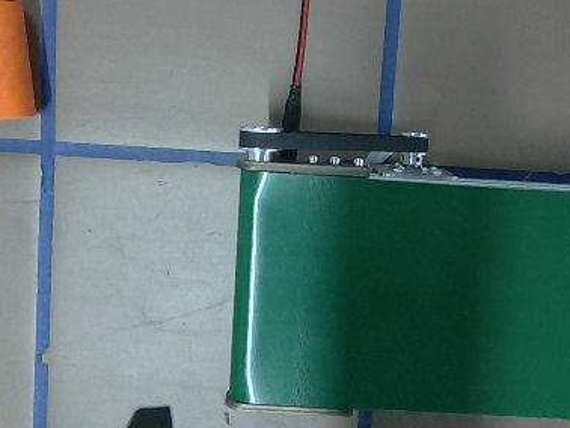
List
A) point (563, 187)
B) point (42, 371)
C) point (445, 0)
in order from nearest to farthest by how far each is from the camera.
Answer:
point (563, 187) < point (445, 0) < point (42, 371)

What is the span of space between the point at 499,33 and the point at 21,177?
35.7 cm

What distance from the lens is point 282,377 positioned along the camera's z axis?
1.478ft

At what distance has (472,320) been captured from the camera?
44.1 centimetres

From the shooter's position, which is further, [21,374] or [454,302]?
[21,374]

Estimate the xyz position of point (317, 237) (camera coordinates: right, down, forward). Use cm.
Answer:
(2.0, 1.4, 43.6)

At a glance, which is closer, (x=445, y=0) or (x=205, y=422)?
(x=445, y=0)

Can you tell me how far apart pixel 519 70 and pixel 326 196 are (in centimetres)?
17.6

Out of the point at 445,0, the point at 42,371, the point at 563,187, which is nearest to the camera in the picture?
the point at 563,187

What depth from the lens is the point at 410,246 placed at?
435mm

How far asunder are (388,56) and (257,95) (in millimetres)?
97

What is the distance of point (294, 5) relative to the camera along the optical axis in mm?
483

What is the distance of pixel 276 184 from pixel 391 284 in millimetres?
95

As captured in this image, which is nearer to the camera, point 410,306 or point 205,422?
point 410,306

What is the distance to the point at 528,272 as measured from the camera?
17.13 inches

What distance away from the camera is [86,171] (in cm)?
51.1

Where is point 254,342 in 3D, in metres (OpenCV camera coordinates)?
(-0.019, 0.081, 0.448)

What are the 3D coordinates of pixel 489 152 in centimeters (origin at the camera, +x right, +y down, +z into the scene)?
(14.7, -4.4, 49.4)

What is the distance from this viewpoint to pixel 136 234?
1.693 feet

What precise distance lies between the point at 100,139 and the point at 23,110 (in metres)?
0.06

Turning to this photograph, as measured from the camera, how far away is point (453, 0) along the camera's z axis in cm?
47.7

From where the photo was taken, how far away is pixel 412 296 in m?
0.44

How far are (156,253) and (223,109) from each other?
11.7 cm
